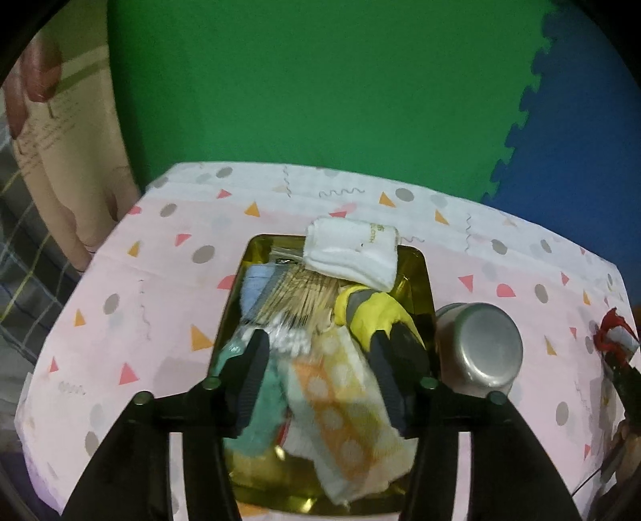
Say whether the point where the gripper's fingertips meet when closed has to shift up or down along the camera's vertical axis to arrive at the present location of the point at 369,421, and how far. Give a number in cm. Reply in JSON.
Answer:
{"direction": "down", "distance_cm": 5.7}

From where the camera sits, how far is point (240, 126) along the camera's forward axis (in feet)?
1.211

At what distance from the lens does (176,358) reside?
208mm

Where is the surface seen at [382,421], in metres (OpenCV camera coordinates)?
(0.039, 0.092, 0.131)

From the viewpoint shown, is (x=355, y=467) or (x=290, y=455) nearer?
(x=355, y=467)

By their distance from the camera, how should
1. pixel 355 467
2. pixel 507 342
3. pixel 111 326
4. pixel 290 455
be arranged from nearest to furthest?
pixel 355 467 < pixel 290 455 < pixel 507 342 < pixel 111 326

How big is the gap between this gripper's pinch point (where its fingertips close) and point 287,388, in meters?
0.055

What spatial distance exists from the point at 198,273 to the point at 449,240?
327mm

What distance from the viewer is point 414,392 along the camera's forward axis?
0.240 ft

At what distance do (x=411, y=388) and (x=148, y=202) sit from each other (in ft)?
1.547

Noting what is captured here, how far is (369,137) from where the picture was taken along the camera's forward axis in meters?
0.343

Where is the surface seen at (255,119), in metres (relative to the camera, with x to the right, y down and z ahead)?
(-0.108, -0.261, 0.355)

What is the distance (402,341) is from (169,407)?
157 millimetres

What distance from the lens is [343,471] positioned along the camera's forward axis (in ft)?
0.356

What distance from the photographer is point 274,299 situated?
18.9cm

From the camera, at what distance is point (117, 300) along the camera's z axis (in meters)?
0.242

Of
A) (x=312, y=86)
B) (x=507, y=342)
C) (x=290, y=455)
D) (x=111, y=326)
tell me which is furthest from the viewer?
(x=312, y=86)

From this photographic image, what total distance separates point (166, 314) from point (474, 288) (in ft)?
1.193

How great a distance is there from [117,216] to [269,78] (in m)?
0.430

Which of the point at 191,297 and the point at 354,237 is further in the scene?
the point at 191,297

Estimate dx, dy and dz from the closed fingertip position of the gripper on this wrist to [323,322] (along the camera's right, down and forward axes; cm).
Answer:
(0.4, 0.2, 5.1)

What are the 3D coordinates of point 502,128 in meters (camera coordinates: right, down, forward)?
(0.286, -0.225, 0.256)

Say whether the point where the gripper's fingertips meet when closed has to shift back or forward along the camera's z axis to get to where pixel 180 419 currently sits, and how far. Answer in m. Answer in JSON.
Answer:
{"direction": "back", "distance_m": 0.069}

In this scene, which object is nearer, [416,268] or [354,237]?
[354,237]

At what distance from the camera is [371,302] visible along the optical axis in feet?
0.604

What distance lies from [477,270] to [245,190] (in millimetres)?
358

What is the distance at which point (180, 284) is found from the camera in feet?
0.848
